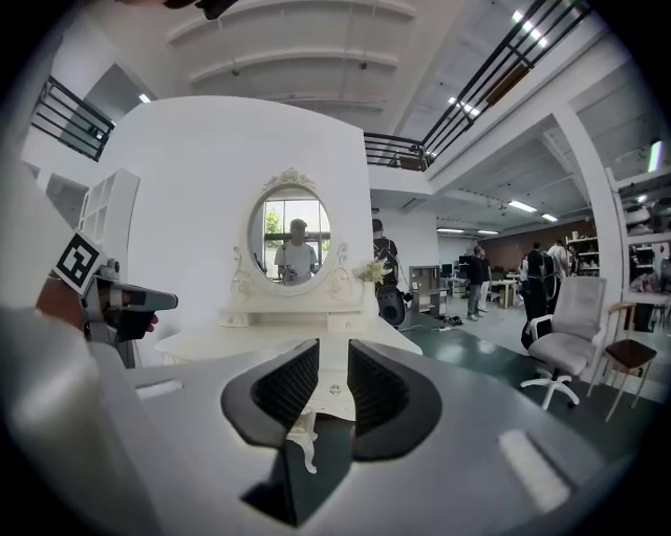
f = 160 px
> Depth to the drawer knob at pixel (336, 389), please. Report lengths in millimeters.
469 mm
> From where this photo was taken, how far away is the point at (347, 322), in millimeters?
728 mm
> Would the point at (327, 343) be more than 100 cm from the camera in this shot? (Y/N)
N
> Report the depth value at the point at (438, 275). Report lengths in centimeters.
412.6 cm
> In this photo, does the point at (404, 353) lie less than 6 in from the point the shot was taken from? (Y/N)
Y
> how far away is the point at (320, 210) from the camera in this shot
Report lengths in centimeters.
93.0 cm
